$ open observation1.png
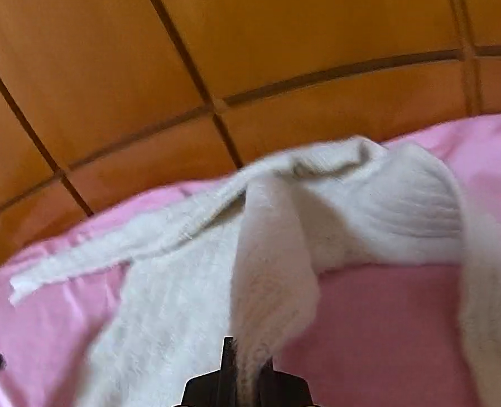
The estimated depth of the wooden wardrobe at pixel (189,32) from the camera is 47.3 centimeters.
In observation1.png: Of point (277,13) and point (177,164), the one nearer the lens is point (277,13).
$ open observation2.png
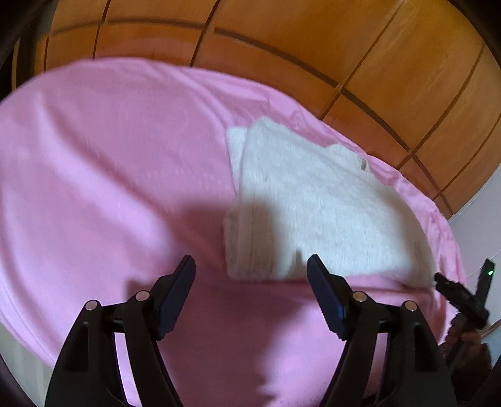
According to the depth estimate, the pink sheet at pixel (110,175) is 14.0 centimeters from the camera.
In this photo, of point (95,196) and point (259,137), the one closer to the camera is point (95,196).
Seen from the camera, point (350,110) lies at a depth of 42.9 centimeters.
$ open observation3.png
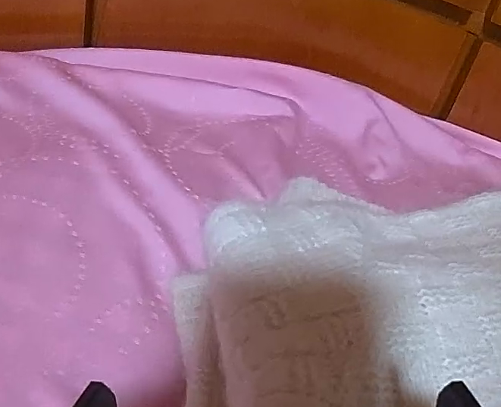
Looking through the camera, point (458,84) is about 43.5 centimeters away.
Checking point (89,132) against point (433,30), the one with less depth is point (89,132).
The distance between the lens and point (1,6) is 40.6 centimeters.
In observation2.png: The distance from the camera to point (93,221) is 11.1 centimeters.
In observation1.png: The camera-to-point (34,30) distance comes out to 46.7 centimeters.
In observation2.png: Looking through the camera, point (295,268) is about 14.3 centimeters away.
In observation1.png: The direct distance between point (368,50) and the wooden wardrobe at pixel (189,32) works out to 26.1 centimeters.
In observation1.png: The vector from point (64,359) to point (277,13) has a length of 58.1 centimeters.
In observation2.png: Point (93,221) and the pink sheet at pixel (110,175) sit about 4.9 centimeters from each other.
